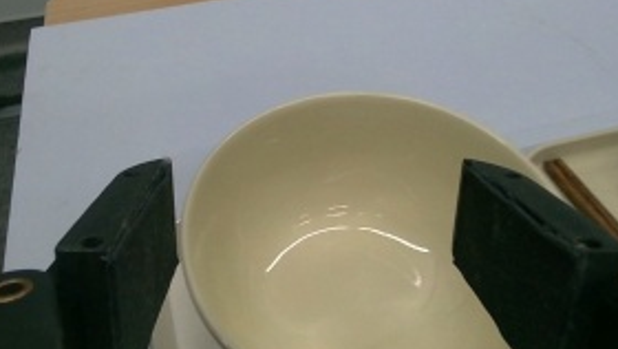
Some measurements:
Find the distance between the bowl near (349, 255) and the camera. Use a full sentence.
Relative to the camera, the bowl near (349, 255) sits at a depth of 21.0cm.

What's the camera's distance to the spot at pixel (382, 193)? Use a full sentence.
Looking through the camera, the spot at pixel (382, 193) is about 20.8cm away.

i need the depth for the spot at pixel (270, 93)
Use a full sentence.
Seen from the camera, the spot at pixel (270, 93) lies at a depth of 29.2cm.

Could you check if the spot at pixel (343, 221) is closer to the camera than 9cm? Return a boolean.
false

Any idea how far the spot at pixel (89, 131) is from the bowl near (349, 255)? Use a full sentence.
As the crow flies, the spot at pixel (89, 131) to the bowl near (349, 255) is 16.5cm.

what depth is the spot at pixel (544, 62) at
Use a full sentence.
The range from the camera to the spot at pixel (544, 62) is 32.2cm.

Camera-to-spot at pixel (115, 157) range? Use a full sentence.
In camera coordinates, the spot at pixel (115, 157) has a depth of 25.3cm.

